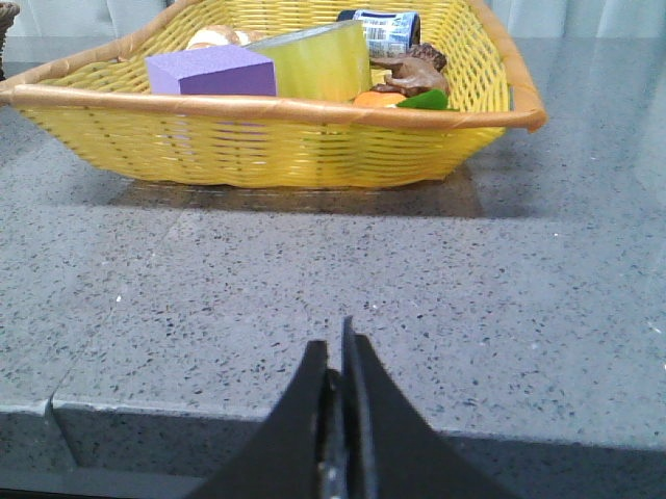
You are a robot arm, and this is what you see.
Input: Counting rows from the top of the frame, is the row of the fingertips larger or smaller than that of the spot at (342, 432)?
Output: Smaller
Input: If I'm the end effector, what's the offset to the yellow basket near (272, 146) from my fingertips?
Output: Left 36 mm; up 20 mm; forward 180 mm
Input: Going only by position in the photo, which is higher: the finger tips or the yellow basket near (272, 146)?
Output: The yellow basket near (272, 146)
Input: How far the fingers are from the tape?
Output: 293 mm
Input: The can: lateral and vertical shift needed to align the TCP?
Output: Right 47 mm; up 84 mm
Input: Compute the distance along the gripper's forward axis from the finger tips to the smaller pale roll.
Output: 376 mm
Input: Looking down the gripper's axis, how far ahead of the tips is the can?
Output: 433 mm
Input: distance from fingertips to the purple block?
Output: 227 mm
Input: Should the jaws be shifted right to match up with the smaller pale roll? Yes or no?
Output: No
